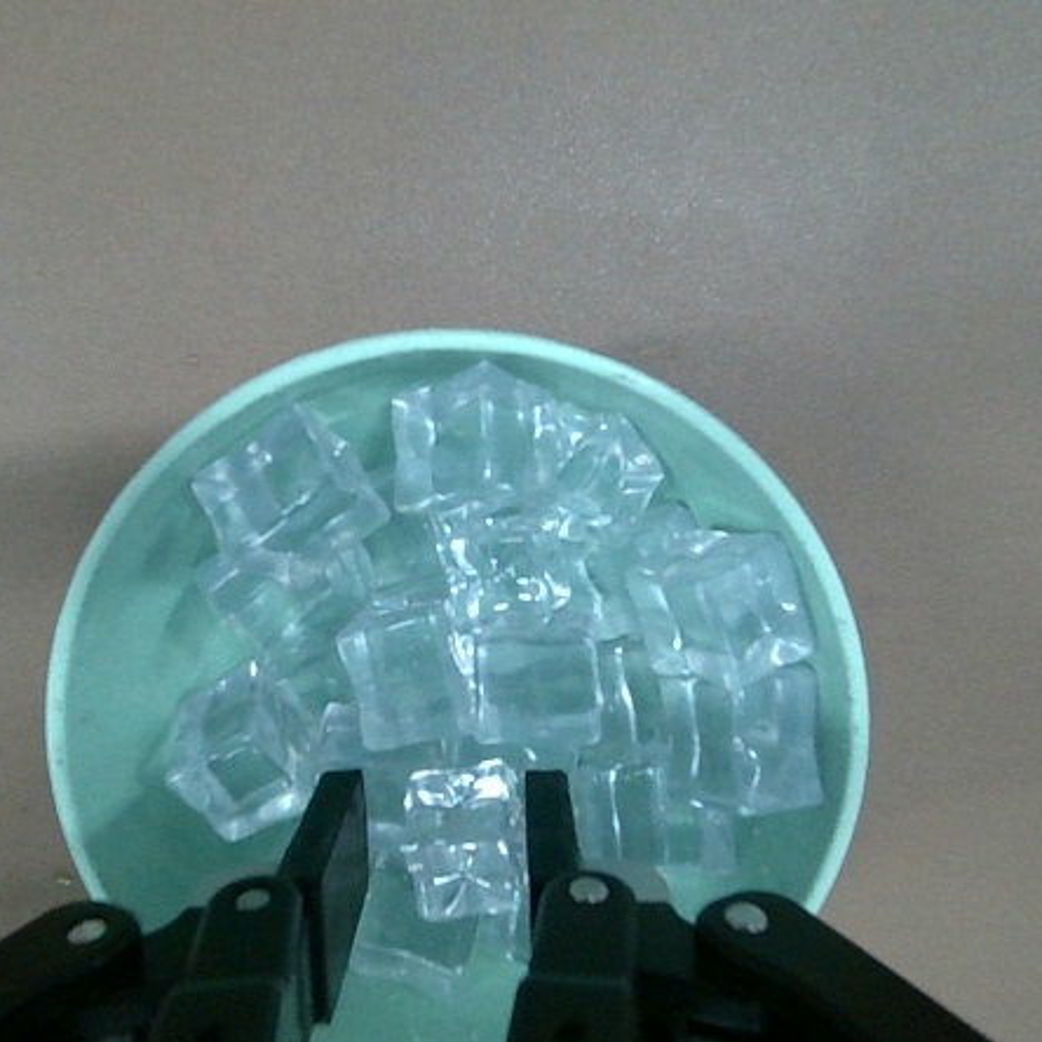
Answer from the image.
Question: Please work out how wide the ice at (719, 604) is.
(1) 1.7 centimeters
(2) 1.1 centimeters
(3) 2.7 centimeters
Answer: (3) 2.7 centimeters

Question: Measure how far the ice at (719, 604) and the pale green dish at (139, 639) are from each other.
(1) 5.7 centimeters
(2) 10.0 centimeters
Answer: (2) 10.0 centimeters

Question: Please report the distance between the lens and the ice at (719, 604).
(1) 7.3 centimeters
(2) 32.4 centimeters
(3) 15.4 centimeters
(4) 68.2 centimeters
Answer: (3) 15.4 centimeters

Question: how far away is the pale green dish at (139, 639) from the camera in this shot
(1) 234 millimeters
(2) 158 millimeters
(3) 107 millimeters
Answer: (2) 158 millimeters

